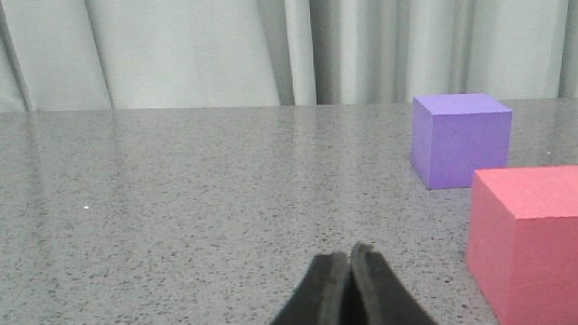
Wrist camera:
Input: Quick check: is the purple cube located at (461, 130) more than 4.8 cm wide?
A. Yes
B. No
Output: A.
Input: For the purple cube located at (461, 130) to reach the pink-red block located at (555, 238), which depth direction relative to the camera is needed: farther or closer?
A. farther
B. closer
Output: B.
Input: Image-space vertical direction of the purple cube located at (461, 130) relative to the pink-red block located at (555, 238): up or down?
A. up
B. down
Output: A.
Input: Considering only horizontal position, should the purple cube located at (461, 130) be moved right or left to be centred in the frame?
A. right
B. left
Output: B.
